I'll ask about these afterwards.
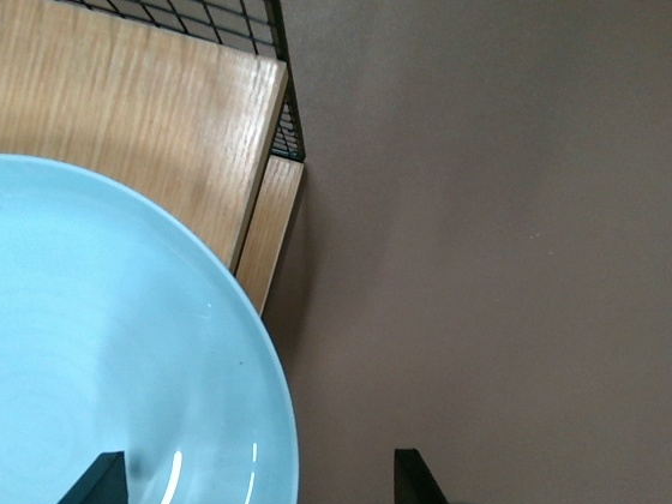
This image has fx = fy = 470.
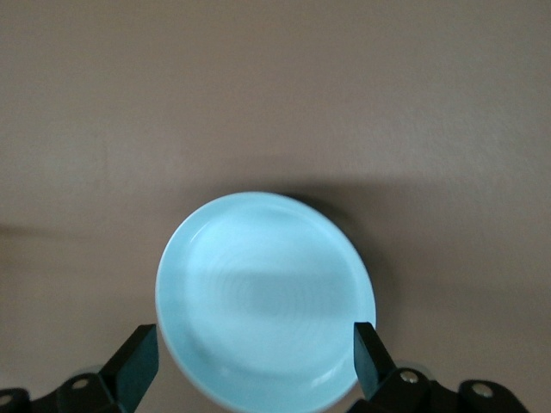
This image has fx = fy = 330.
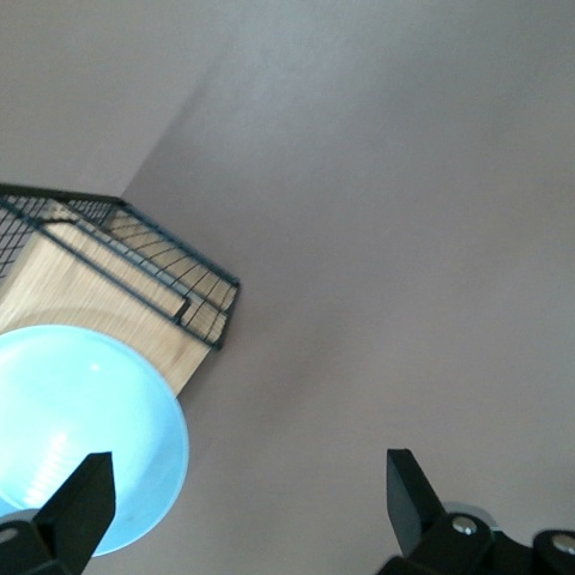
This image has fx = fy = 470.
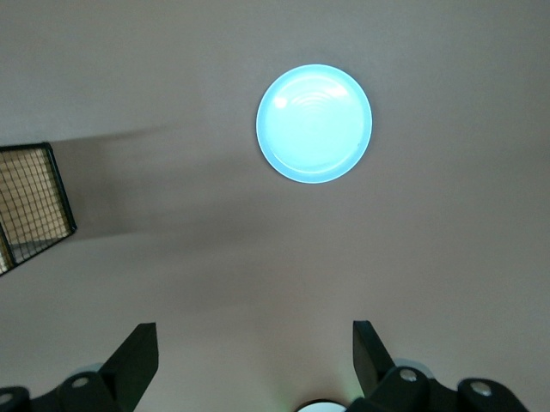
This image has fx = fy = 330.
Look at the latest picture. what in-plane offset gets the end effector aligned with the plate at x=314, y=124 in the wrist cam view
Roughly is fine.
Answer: Right 3 inches / up 6 inches.
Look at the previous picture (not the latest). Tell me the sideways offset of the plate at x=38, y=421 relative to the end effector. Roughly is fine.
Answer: Left 7 inches.
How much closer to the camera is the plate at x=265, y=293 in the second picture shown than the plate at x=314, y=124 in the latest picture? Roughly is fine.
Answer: 10 inches.
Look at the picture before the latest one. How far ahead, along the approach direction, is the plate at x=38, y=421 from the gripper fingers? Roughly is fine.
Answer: About 7 inches.
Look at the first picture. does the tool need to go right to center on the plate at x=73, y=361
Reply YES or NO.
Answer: NO.
